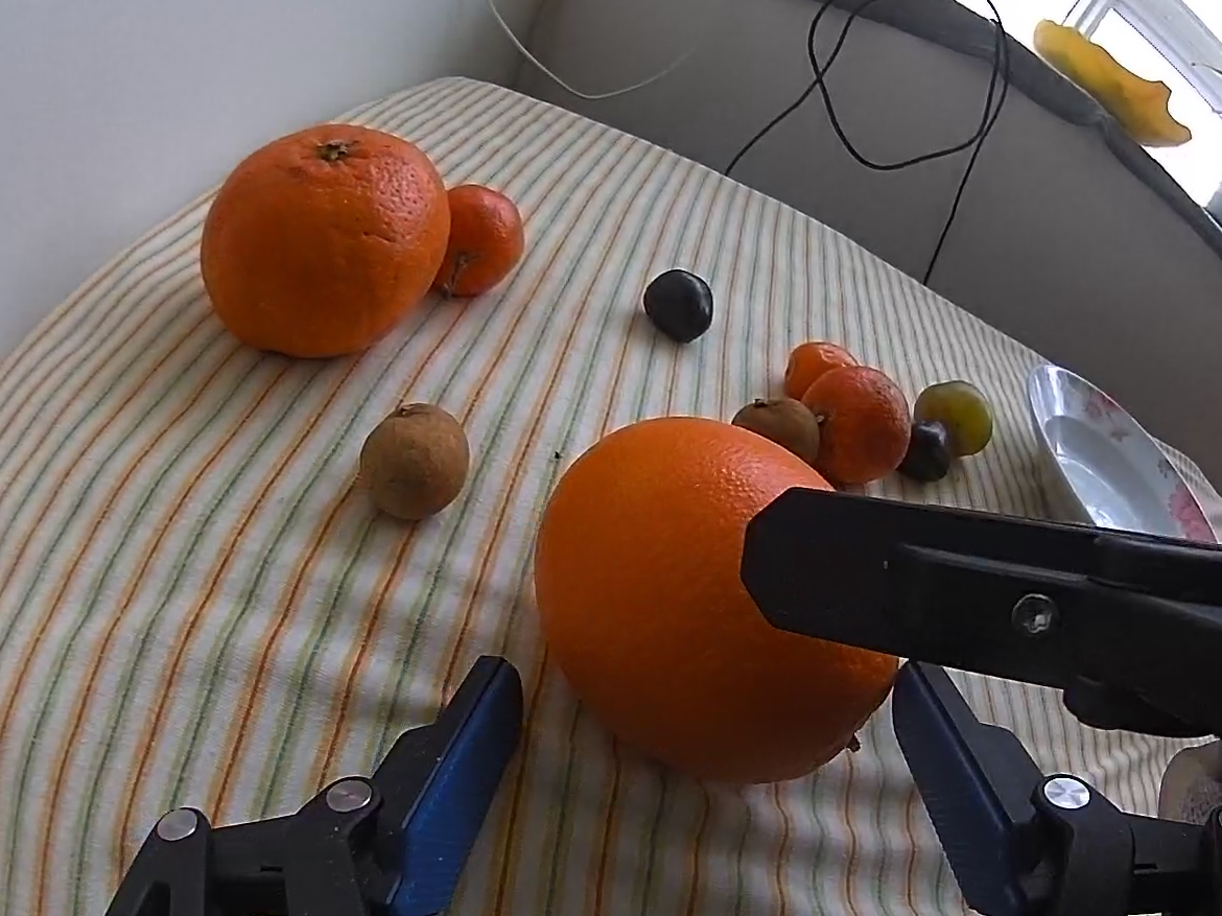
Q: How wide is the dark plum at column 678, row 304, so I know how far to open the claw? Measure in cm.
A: About 2.6 cm.
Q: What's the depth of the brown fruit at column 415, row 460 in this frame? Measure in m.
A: Its depth is about 0.125 m.
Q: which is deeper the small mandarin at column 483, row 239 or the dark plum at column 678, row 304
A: I think the dark plum.
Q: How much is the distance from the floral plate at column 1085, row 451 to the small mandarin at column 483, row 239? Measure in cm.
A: About 31.3 cm apart.
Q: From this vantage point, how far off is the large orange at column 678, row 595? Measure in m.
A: Its depth is about 0.095 m.
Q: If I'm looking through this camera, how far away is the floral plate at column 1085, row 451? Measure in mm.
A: The depth is 311 mm.
